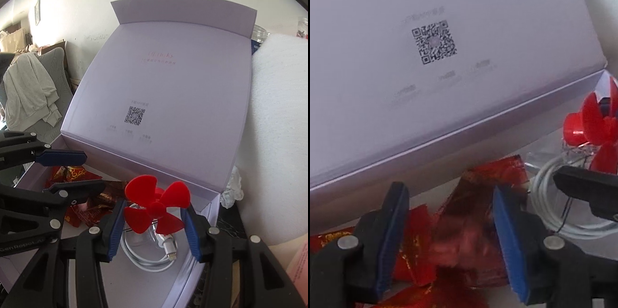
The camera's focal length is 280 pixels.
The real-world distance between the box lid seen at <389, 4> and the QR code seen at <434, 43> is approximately 0.030 m.
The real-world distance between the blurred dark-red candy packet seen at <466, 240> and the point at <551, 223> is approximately 0.053 m.
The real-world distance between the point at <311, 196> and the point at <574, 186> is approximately 0.124 m.
